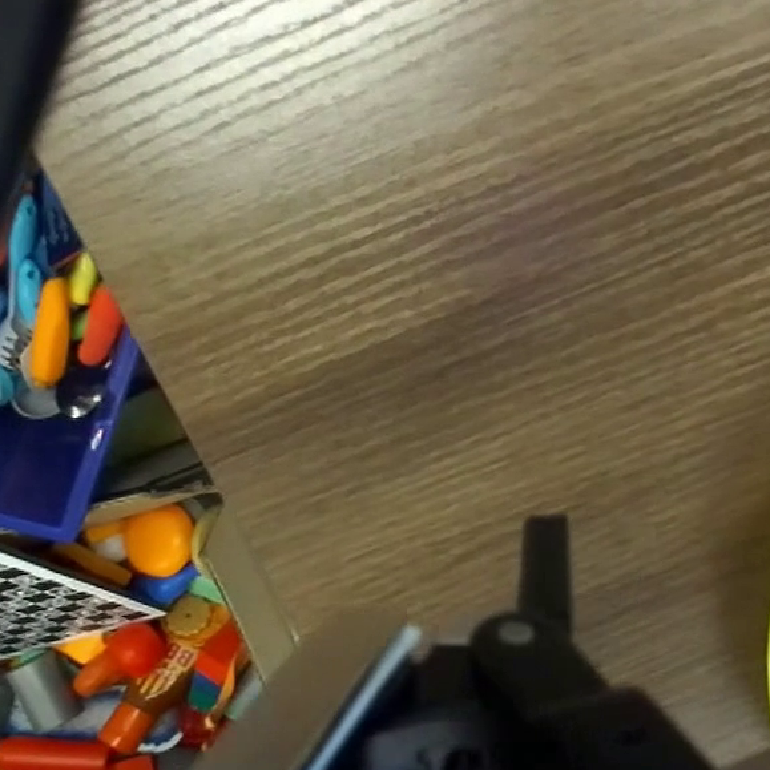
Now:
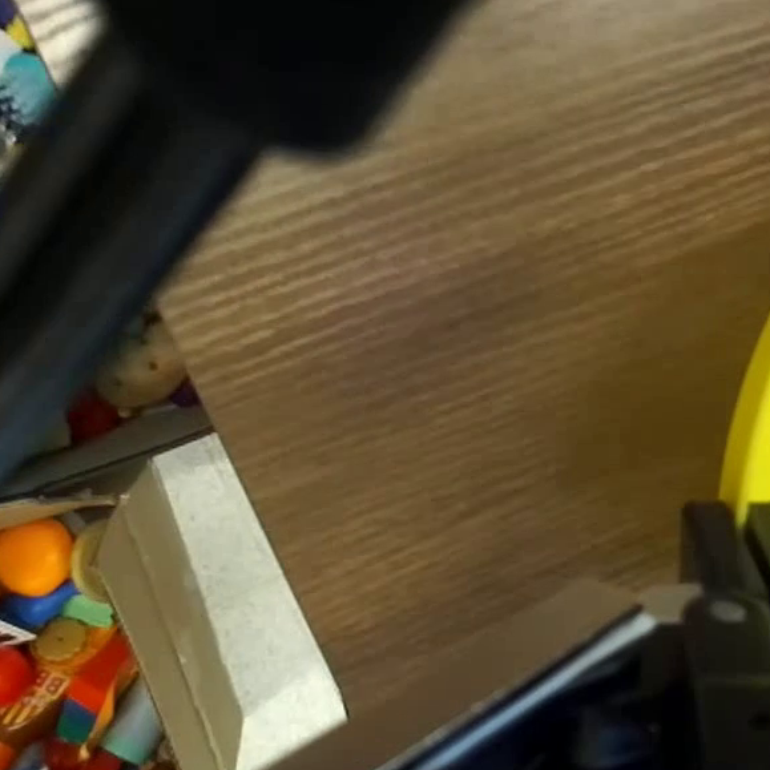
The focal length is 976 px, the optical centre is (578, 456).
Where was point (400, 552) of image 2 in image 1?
[396, 595]
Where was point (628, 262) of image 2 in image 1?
[610, 304]
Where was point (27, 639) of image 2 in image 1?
[157, 615]
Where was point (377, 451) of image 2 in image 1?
[366, 499]
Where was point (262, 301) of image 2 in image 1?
[248, 360]
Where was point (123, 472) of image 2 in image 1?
hidden
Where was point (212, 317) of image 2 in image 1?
[201, 377]
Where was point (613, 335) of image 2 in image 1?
[599, 378]
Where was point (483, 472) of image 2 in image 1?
[473, 517]
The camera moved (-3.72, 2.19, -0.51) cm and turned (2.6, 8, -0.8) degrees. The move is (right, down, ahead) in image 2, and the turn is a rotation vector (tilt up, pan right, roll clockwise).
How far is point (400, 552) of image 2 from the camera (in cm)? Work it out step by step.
Match in image 1: (396, 595)
Lens distortion: small
With the camera's turn undone = (396, 595) rotated by (-2.6, -8, 0.8) degrees = (246, 643)
Disparity in x = 246 - 400 = -154 px
Pixels from centre = 246 - 578 = -332 px
Depth = (focal length * move right - pixels from centre * move ahead) / disparity = (976 * (-3.72) - (-332) * (-0.51)) / (-154) = (-3630.72 - 169.32) / (-154) = -3800.04 / (-154) = 24.7 cm
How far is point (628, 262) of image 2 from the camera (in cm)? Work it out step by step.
Match in image 1: (610, 304)
Lens distortion: small
With the camera's turn undone = (610, 304) rotated by (-2.6, -8, 0.8) degrees = (475, 348)
Disparity in x = 475 - 628 = -153 px
Pixels from centre = 475 - 578 = -103 px
Depth = (focal length * move right - pixels from centre * move ahead) / disparity = (976 * (-3.72) - (-103) * (-0.51)) / (-153) = (-3630.72 - 52.53) / (-153) = -3683.25 / (-153) = 24.1 cm
